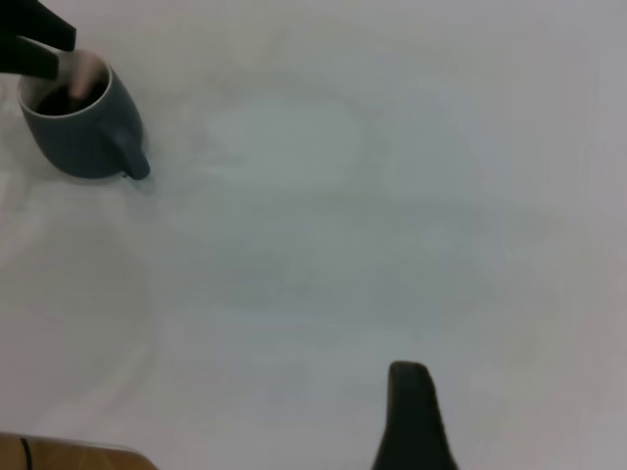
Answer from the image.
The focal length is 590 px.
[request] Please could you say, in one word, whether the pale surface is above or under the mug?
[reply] Under
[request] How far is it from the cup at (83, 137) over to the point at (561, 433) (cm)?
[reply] 47.1cm
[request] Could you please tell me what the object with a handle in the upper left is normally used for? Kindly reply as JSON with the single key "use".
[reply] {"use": "holding drinks"}
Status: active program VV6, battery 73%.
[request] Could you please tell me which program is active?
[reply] Program VV6
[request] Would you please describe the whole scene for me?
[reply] A dark blue-grey mug sits near the upper left of a pale, slightly shiny surface that is otherwise mostly bare. Dark gripper-like fingers reach in at the top left and bottom edges. A brownish-orange object or surface shows in the bottom-left corner.
